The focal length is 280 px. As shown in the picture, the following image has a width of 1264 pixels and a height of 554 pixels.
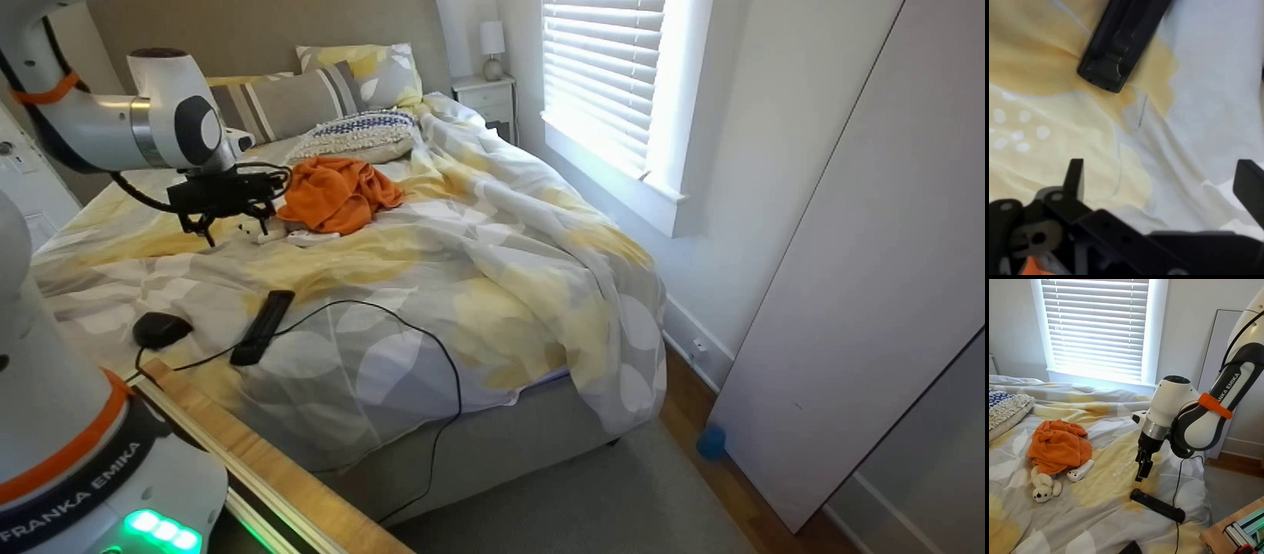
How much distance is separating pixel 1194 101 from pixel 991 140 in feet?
0.746

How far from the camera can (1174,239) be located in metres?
0.094

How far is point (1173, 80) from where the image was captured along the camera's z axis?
0.294 meters

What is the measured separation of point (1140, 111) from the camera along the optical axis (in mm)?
316

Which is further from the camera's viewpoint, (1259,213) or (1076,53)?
(1076,53)

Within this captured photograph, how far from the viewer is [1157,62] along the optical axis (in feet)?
0.923

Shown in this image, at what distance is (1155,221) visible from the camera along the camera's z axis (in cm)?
43.1

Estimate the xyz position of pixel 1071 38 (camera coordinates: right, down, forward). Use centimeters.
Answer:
(-5.1, -9.2, 25.6)

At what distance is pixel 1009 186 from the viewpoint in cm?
35.7

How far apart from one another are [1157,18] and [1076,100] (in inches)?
4.42

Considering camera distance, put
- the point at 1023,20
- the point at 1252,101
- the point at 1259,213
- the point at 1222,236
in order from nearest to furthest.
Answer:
the point at 1222,236 → the point at 1259,213 → the point at 1023,20 → the point at 1252,101

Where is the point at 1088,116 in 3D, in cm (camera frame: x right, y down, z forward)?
(-4.2, -2.4, 30.8)

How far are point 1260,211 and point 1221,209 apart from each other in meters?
0.310

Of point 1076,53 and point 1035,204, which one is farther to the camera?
point 1076,53

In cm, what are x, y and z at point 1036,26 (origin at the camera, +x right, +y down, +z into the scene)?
(-7.6, -9.4, 23.1)

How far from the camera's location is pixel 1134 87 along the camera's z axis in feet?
0.963

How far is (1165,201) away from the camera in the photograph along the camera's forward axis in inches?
15.77

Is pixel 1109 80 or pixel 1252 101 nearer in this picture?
pixel 1109 80

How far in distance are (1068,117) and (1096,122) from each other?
3.2 cm

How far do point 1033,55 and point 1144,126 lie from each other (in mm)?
145

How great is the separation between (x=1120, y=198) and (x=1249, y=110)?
0.199 m

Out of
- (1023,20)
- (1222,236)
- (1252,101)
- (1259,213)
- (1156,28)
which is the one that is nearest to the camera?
(1222,236)

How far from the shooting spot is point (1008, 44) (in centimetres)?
22.7
